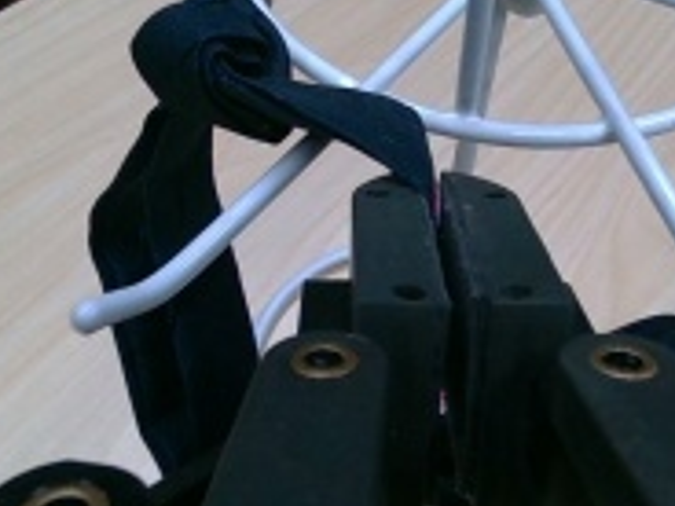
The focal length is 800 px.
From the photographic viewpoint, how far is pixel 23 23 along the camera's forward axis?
1.443 feet

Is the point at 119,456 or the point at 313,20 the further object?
the point at 313,20

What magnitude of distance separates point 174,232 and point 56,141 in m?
0.292

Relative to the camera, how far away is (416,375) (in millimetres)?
85

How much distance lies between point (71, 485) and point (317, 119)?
0.062m

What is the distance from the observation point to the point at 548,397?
0.262 feet

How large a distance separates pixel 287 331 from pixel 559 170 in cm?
16.0

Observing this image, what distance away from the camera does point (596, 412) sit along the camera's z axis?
69mm

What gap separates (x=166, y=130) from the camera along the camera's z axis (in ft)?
0.390

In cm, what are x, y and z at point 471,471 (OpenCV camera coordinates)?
(1.5, 2.4, 8.7)

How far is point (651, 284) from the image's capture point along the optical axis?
350 mm

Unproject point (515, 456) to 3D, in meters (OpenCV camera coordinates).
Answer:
(0.019, 0.022, 0.086)

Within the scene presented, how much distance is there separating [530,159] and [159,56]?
0.305m

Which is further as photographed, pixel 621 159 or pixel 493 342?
pixel 621 159

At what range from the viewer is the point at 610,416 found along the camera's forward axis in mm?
68

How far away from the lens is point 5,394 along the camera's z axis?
312 mm

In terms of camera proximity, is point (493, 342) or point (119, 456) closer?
point (493, 342)

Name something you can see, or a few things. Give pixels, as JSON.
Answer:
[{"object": "dark navy fabric strap", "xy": [203, 148]}]
